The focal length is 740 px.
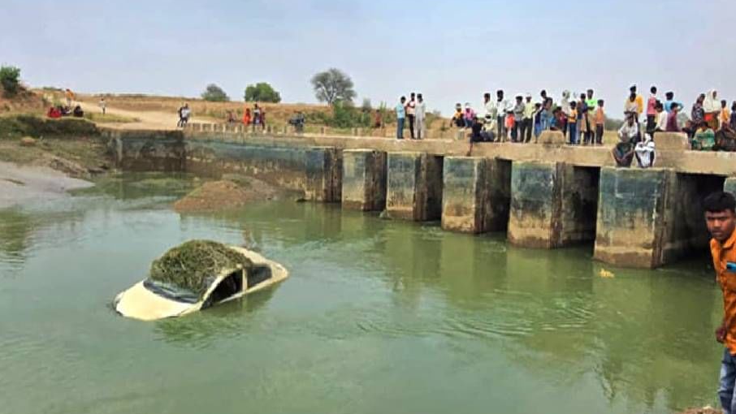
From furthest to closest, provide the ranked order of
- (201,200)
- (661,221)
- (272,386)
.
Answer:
(201,200) > (661,221) > (272,386)

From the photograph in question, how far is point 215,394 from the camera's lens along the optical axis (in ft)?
27.3

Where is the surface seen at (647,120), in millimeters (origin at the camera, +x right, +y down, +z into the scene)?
(6937, -2144, 18602)

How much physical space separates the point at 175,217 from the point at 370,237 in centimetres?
622

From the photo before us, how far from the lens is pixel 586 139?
19.4 m

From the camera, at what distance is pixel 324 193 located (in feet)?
81.0

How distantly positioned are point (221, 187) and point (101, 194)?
4.53 metres

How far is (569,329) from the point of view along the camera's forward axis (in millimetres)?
11141

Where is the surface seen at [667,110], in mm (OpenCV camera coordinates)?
(7083, -2271, 17717)

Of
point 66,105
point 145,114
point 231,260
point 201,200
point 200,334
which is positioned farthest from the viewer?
point 145,114

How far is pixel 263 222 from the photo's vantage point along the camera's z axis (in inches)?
834

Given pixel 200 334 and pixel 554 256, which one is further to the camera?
pixel 554 256

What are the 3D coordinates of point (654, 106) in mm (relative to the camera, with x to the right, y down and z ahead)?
(7125, -2489, 18633)

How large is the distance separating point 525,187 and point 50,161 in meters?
20.5

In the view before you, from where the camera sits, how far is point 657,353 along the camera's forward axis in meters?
10.1

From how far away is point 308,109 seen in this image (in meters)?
51.2

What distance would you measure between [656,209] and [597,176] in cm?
338

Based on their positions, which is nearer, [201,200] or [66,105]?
[201,200]

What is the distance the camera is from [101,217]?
2108 centimetres

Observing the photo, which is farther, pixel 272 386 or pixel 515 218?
pixel 515 218

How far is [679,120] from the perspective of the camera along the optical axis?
1790 centimetres

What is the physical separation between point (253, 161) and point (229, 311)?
59.4ft

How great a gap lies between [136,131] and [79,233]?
15.9 metres
